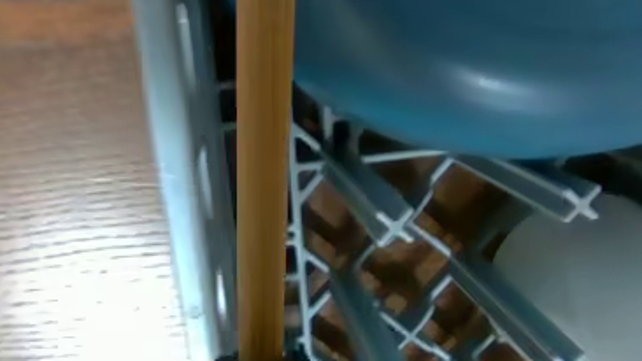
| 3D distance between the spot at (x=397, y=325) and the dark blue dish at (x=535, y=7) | 0.153 m |
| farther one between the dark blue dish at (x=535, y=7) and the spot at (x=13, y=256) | the spot at (x=13, y=256) |
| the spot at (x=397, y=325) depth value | 0.250 m |
